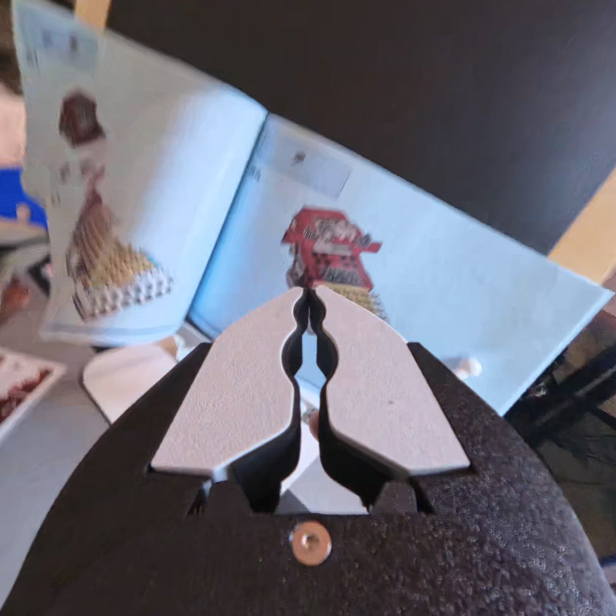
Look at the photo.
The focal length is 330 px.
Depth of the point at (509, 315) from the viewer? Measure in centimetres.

15.4

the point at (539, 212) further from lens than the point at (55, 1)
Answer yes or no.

No.

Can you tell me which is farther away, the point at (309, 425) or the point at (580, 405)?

point at (580, 405)

